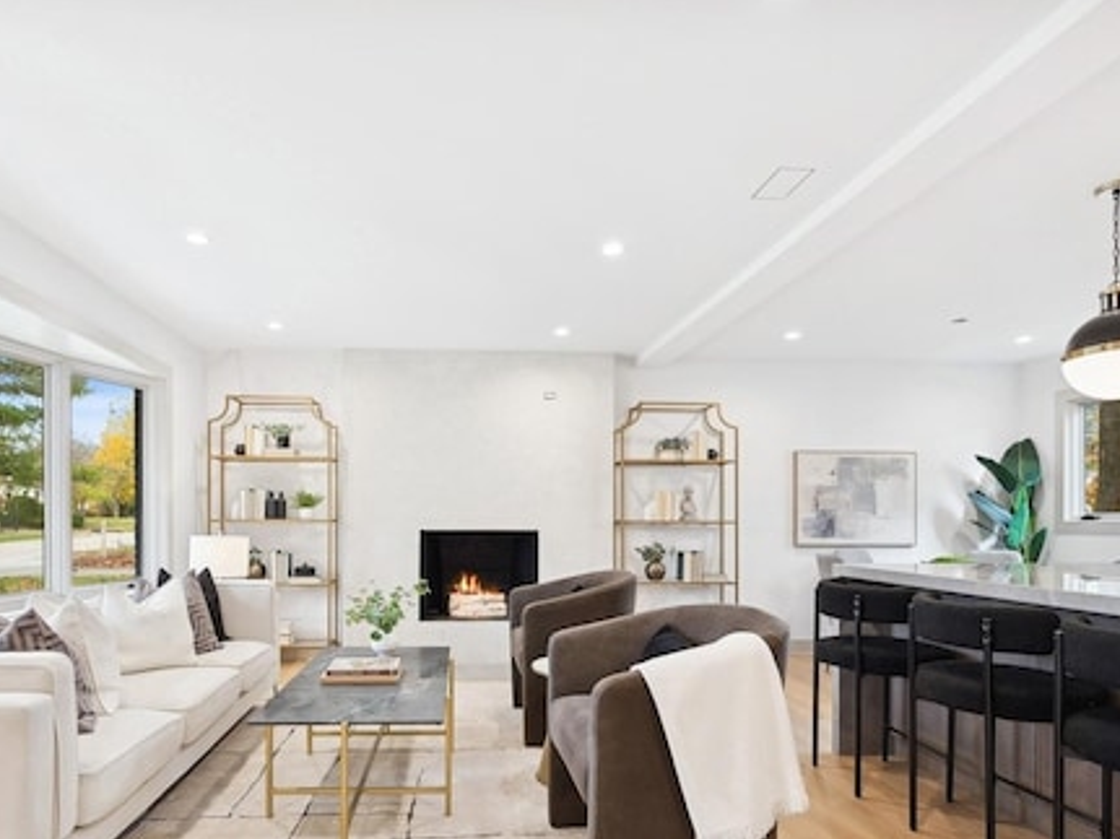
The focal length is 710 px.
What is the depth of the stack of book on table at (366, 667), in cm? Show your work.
Opposite edges: (324, 669), (402, 669)
True size ~ 35.2 cm
Size in the image = 402 - 324 = 78 px
Distance = focal length * true size / size in the image = 710 * 35.2 / 78 = 320.4 cm
